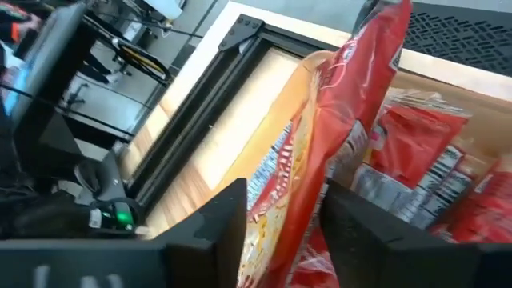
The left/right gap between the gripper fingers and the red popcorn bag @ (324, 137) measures 0.014 m right.
